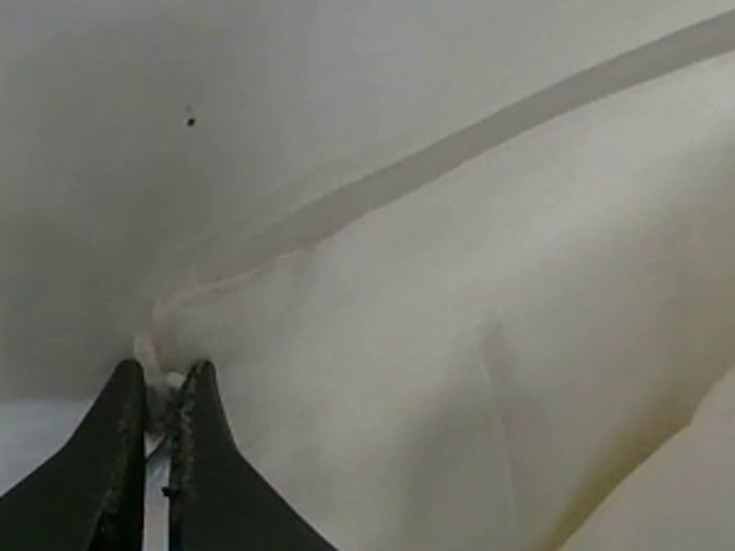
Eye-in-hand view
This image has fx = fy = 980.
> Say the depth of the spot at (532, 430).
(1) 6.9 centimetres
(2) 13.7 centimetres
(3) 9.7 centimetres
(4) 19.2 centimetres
4
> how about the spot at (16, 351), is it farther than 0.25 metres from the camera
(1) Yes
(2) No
2
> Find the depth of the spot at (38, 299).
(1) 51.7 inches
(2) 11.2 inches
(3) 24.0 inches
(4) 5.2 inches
4
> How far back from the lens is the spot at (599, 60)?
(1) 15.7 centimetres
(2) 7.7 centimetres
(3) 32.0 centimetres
1
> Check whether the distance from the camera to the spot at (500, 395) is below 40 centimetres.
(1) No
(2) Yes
2
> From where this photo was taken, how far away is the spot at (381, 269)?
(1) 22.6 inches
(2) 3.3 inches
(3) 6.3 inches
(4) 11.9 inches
3
